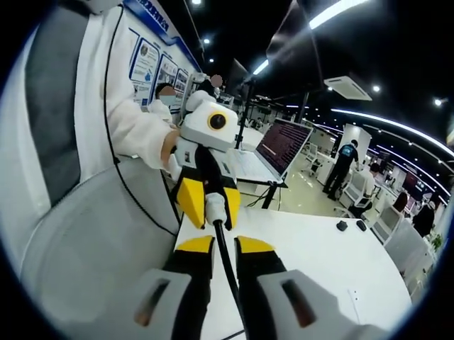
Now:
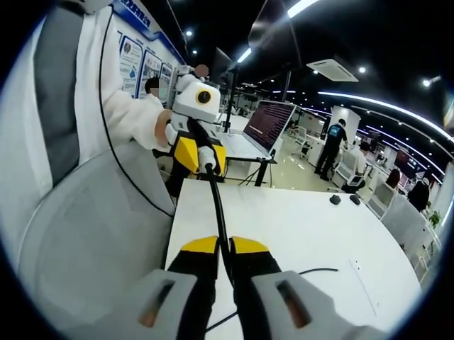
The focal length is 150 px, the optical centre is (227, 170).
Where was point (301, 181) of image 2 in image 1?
[308, 200]
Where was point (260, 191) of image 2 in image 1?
[268, 214]
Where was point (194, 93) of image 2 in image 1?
[206, 115]
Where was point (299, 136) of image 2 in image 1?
[310, 153]
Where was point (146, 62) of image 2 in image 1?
[162, 66]
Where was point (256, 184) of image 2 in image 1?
[264, 205]
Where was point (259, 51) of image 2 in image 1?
[276, 64]
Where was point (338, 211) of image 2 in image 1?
[343, 237]
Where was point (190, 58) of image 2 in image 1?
[206, 66]
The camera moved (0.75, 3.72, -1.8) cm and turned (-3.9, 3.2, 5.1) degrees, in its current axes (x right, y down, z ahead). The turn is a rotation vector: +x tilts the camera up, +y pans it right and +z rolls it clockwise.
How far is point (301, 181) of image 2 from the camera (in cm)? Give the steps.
In image 1: (308, 200)
Lens distortion: too large to triangulate
Depth ≈ 270.7 cm
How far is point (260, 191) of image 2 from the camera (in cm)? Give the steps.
In image 1: (268, 214)
Lens distortion: small
Without the rotation = (268, 214) rotated by (3.9, -3.2, -5.1) degrees = (262, 199)
Parallax in y = 199 - 191 = 8 px, too small to triangulate
Depth ≈ 63.6 cm
